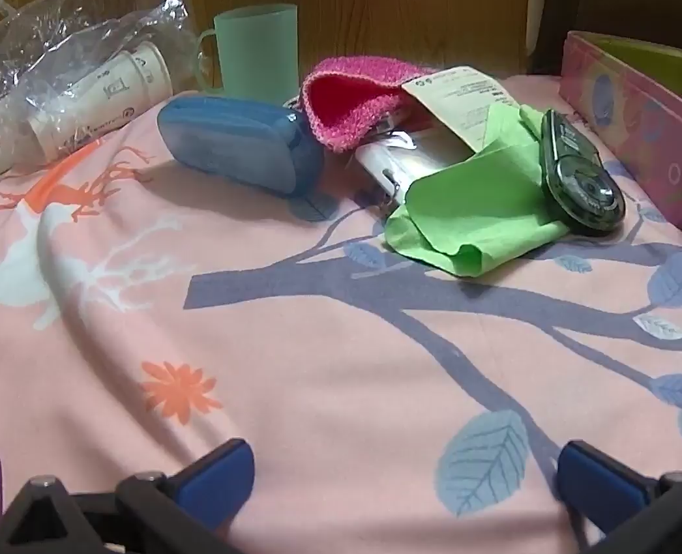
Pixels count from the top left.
- the point at (160, 204) camera distance: 30.8 cm
- the point at (621, 215)–the point at (105, 8) distance: 56.5 cm
- proximity winner the point at (621, 215) vs the point at (658, 317): the point at (658, 317)
- depth reading for the point at (113, 171): 35.1 cm
- range the point at (658, 317) to the point at (129, 337): 24.6 cm
- nearest to cam (the point at (105, 8)|the point at (129, 337)): the point at (129, 337)
